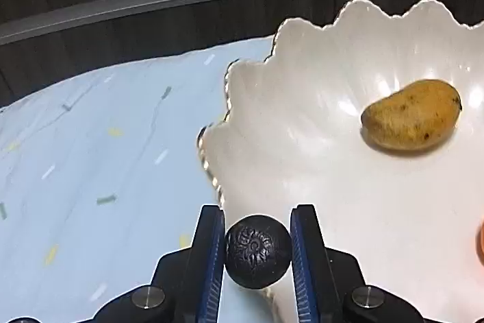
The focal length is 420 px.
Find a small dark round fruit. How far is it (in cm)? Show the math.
Position in the image: (259, 256)
Edge pixels: (258, 215), (258, 289)
Apparent size = 289 - 215 = 74 px
Actual size ≈ 2.1 cm
Depth = focal length · actual size / apparent size = 420 · 2.1 / 74 = 11.9 cm
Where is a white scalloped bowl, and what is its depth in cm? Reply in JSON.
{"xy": [330, 165], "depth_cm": 29.1}
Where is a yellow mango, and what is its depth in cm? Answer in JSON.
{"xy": [411, 114], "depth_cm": 27.3}
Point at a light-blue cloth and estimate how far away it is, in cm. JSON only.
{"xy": [57, 192], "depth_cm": 29.0}
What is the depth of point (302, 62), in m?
0.309
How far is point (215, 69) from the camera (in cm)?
37.5
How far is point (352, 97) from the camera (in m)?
0.321
